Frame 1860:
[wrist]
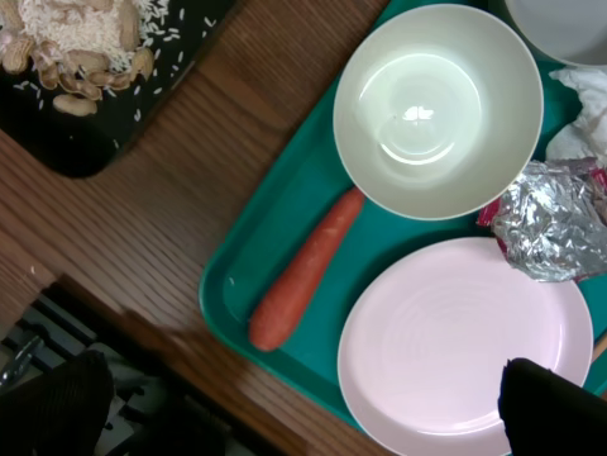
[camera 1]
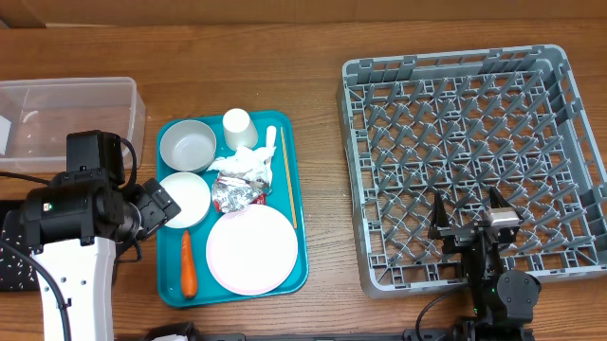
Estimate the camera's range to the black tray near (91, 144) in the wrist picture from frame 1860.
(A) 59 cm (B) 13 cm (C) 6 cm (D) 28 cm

D

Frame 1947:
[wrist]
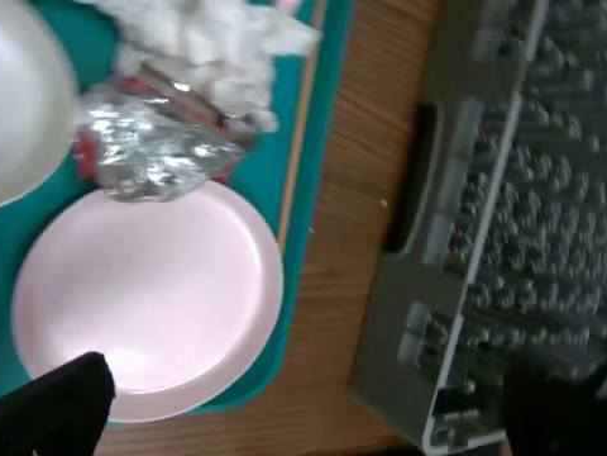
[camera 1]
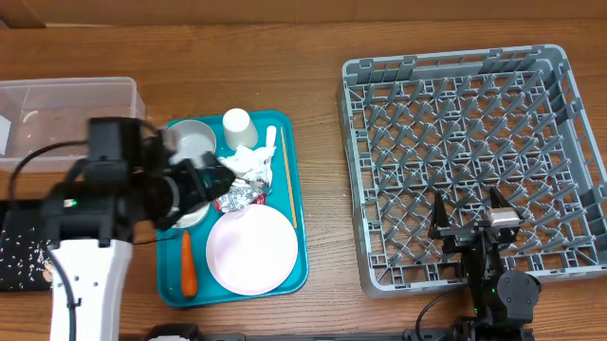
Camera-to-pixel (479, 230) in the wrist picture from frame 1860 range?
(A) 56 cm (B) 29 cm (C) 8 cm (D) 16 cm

B

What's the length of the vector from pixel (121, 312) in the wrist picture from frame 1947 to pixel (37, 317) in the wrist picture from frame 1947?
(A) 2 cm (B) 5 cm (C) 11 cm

B

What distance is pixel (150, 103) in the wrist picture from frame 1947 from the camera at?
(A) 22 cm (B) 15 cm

A

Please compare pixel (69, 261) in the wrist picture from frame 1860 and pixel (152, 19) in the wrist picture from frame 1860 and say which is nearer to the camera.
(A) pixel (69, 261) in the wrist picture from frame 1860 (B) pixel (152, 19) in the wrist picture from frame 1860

B

